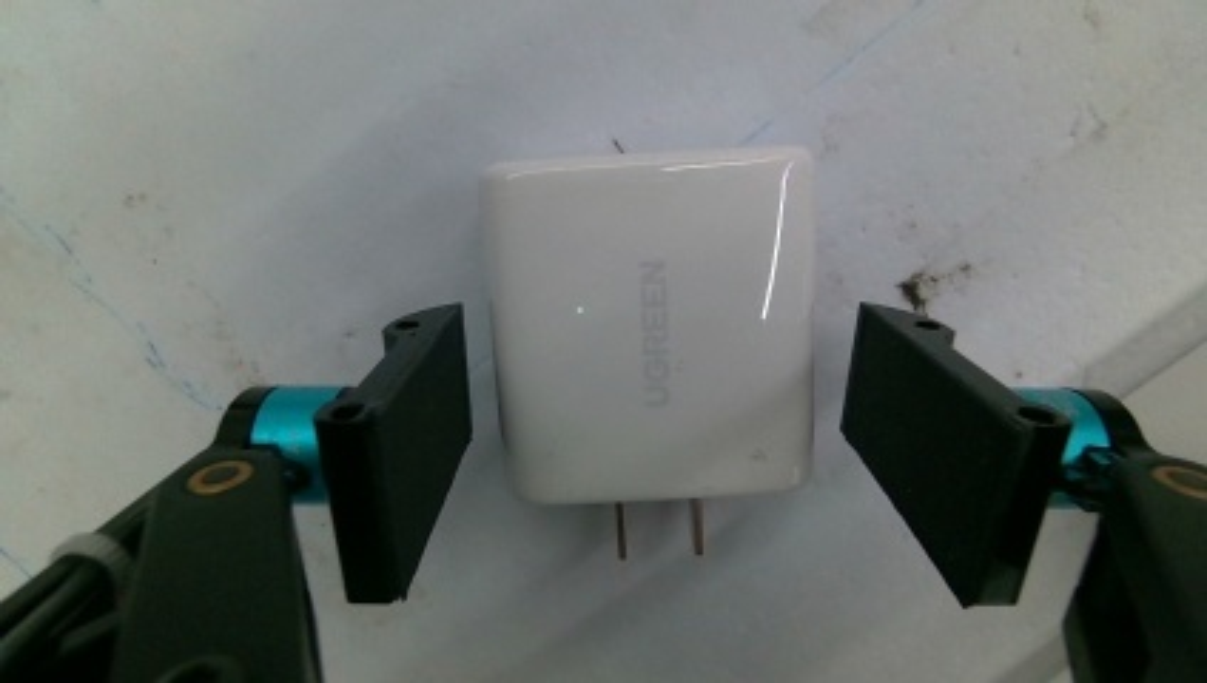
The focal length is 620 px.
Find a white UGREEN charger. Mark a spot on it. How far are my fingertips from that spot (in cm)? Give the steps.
Where the fingertips would meet: at (659, 352), depth ~ 11.2 cm
White UGREEN charger: at (650, 246), depth ~ 8.5 cm
Forward = object depth - fingertip depth = 8.5 - 11.2 = -2.7 cm
Right of the fingertips ~ -0.3 cm
Down from the fingertips ~ -1.5 cm
Distance = sqrt(forward**2 + right**2 + down**2) = sqrt((-2.7)**2 + (-0.3)**2 + (-1.5)**2) = 3.1 cm
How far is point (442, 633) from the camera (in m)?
0.124
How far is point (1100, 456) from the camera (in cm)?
7.3
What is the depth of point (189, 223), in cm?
10.9
